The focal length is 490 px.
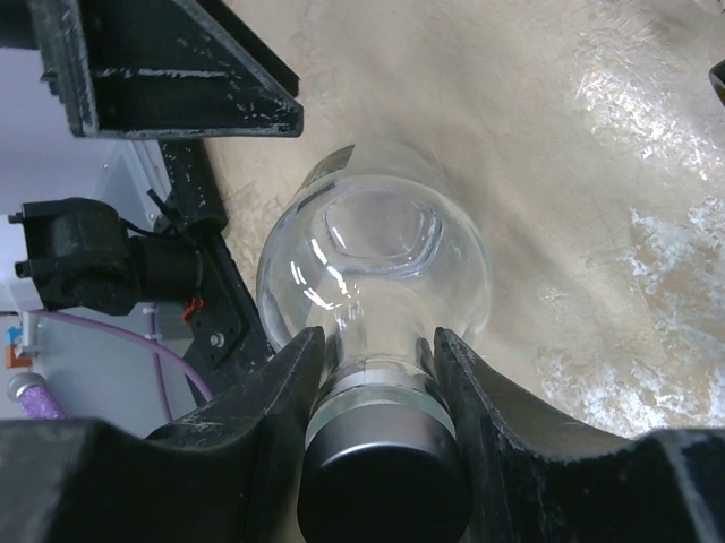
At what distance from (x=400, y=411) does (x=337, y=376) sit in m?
0.026

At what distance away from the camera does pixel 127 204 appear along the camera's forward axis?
641mm

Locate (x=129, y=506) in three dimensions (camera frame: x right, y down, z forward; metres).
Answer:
(-0.014, 0.014, 0.030)

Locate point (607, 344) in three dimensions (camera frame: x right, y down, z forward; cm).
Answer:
(12.5, 3.7, 24.3)

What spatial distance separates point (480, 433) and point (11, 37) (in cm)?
23.9

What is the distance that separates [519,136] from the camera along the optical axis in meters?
0.281

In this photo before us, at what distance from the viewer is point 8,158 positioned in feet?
2.074

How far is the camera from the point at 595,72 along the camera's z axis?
25.3 centimetres

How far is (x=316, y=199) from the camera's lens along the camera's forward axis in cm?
15.8

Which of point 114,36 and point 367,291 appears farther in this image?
point 114,36

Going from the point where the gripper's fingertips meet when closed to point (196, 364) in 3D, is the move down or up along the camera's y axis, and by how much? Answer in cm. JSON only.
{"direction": "down", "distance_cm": 6.7}

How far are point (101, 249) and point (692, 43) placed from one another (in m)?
0.409

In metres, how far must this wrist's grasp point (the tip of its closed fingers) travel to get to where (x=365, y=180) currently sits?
0.058

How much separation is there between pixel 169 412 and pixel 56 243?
0.227 m

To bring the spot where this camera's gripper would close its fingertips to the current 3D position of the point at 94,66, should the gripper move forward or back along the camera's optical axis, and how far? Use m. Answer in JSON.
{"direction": "forward", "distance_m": 0.033}

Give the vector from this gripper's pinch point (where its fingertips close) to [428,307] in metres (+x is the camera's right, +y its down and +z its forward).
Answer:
(0.016, -0.017, 0.008)

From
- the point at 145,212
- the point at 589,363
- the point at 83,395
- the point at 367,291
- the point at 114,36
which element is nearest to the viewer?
the point at 367,291

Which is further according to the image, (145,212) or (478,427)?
(145,212)

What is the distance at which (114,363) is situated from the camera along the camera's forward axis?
24.90 inches

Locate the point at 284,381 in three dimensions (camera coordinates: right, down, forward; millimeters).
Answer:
(-17, 24, 106)

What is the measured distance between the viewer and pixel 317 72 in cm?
40.5

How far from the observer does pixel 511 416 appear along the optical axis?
8.6 centimetres

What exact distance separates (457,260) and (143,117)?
0.134m

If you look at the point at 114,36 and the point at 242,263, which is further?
the point at 242,263

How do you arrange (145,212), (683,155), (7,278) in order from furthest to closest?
(145,212) > (7,278) > (683,155)

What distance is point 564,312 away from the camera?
10.18 inches

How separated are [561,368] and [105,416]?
59.8 cm
